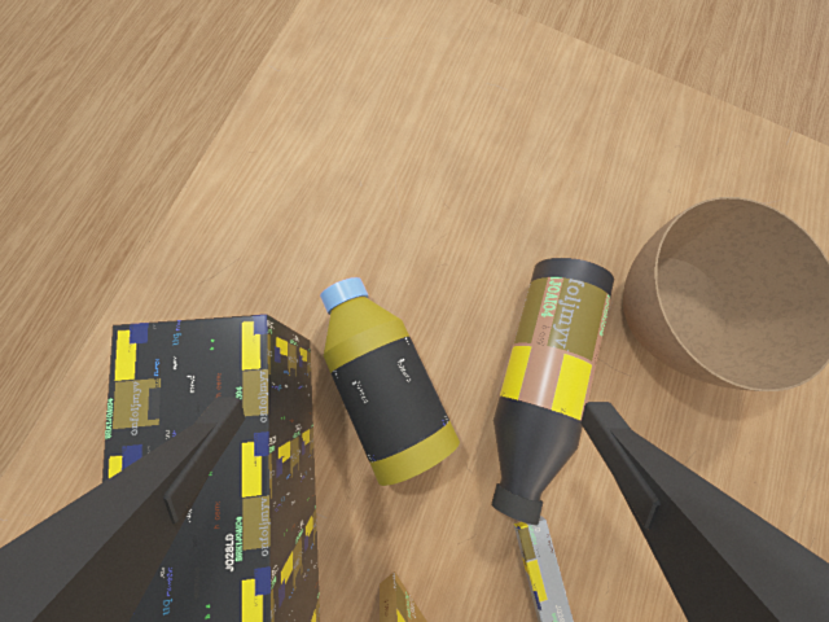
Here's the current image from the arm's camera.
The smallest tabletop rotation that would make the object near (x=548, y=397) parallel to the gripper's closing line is 72 degrees.
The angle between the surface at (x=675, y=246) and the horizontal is 60 degrees.
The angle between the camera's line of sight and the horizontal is 78 degrees.
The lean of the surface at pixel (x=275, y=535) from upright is 1 degree.
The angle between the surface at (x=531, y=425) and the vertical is 62 degrees.
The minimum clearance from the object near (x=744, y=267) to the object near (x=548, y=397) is 0.4in.
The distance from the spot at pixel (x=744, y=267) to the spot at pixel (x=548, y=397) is 7.9in.
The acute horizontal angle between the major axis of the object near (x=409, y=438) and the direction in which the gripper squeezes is 64 degrees.
